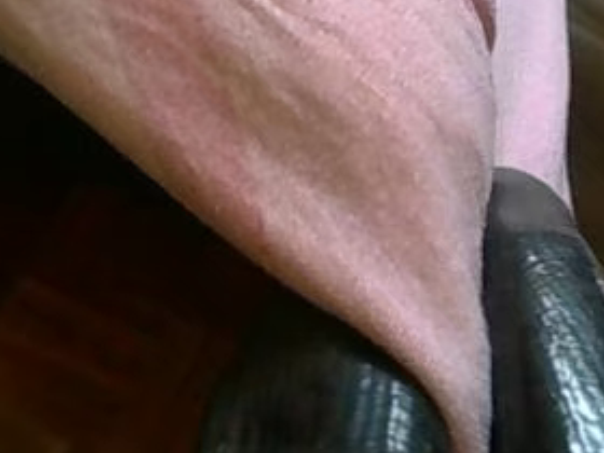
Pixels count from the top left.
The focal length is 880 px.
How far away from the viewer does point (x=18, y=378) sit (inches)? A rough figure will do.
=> 30in
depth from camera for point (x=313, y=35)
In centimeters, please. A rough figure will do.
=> 6cm
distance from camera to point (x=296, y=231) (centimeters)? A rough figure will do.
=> 6cm
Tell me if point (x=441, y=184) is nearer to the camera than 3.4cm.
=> No
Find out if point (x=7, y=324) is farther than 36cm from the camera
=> Yes
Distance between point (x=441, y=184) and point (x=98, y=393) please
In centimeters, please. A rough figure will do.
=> 74cm
